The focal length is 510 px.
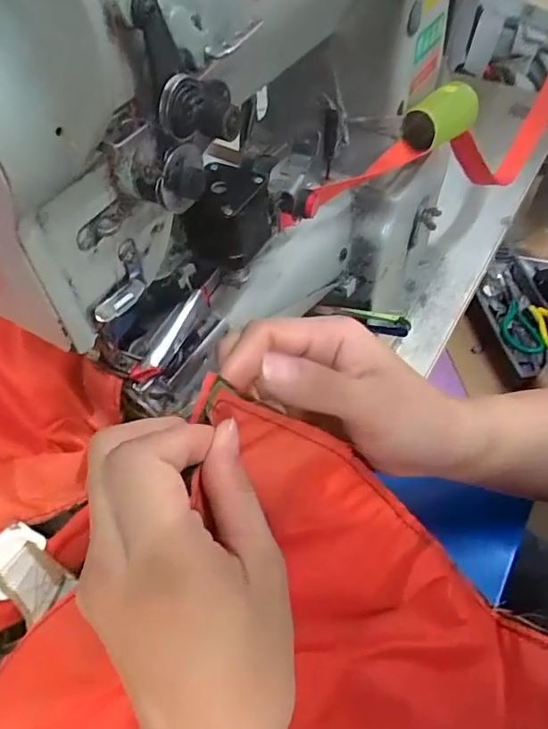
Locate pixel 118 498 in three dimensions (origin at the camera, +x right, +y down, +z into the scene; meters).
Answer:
(-0.050, 0.044, 0.167)

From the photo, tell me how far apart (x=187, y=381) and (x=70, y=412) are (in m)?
0.088

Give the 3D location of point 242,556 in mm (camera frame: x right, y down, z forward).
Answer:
(-12, 72, 191)

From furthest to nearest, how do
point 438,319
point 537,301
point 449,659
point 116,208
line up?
point 537,301 > point 438,319 > point 449,659 > point 116,208

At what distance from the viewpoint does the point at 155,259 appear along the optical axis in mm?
268

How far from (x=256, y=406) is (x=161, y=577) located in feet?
0.267

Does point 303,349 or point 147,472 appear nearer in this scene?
point 147,472

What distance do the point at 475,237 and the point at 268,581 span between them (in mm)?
599

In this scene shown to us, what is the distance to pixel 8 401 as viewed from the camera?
1.144 feet

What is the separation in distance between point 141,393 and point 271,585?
16.7cm

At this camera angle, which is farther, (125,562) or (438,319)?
(438,319)

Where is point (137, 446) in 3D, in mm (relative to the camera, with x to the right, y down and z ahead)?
(-46, 28, 173)

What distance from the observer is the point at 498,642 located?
327 millimetres

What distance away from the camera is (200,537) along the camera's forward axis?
170mm

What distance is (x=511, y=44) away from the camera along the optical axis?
3.927 ft

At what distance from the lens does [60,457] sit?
34.0 cm

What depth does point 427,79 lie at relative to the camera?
0.438 m

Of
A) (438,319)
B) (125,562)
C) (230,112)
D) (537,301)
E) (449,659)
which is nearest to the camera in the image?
(125,562)

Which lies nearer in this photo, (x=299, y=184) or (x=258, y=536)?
(x=258, y=536)

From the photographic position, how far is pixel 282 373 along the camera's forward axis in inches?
8.47

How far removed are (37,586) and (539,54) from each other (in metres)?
1.408

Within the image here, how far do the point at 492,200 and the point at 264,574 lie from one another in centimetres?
64.7

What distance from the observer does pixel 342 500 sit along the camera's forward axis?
10.17 inches
